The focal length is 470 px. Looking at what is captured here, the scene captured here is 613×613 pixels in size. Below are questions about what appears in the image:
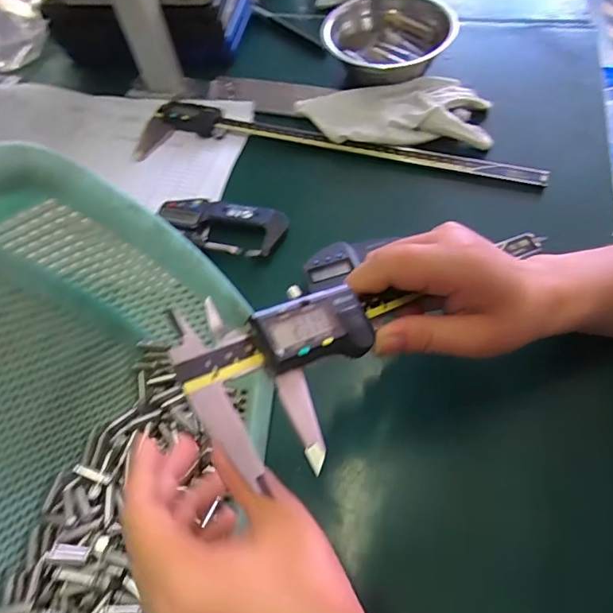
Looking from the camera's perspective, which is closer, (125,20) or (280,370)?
(280,370)

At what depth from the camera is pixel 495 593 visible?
13.04 inches

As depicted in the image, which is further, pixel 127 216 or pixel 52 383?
pixel 52 383

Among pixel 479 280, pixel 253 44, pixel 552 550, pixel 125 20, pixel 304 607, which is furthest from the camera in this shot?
pixel 253 44

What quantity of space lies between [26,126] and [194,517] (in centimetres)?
43.4

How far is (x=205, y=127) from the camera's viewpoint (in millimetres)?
470

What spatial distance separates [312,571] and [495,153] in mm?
367

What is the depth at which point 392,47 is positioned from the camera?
0.479 m

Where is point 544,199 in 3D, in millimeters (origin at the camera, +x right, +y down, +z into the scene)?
(204, -91, 402)

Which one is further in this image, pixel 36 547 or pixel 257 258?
pixel 257 258

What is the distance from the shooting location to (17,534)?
24.8 centimetres

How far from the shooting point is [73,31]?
0.484m

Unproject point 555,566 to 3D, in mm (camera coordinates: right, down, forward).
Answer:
(172, 180, 329)

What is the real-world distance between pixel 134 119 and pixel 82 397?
33.5 centimetres

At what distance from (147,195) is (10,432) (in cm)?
28.5

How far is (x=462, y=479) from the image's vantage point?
36.5 centimetres

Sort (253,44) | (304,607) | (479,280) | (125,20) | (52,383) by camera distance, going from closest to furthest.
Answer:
(304,607) < (479,280) < (52,383) < (125,20) < (253,44)

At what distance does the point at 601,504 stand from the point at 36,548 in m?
0.356

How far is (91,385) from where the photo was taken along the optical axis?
27.9cm

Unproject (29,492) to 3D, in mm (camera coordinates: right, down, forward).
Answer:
(-147, 99, 255)

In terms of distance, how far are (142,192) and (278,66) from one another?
0.217 metres

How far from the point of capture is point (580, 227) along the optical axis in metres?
0.408

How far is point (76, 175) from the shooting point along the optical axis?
0.690 feet
